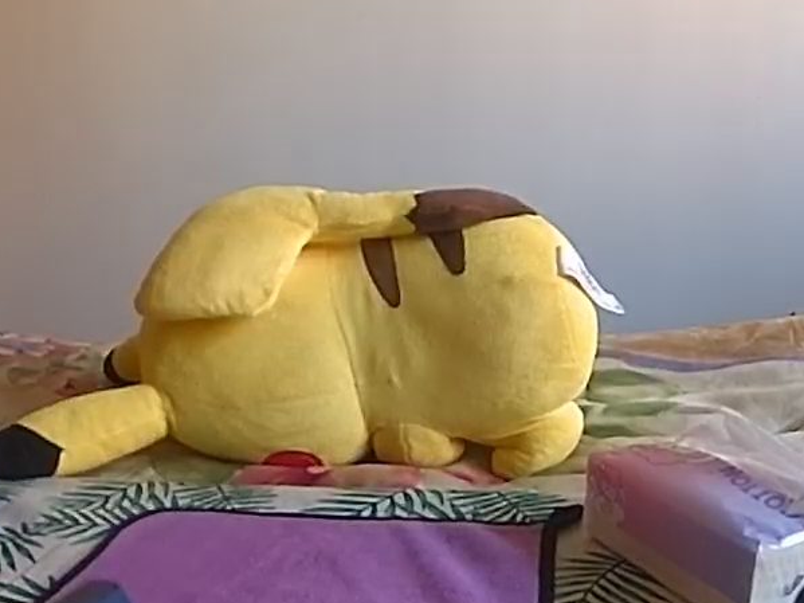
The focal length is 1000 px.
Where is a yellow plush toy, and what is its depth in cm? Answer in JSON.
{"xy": [399, 325], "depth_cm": 78.0}
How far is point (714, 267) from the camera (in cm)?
175.2
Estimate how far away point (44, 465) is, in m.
0.717
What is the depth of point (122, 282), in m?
1.940
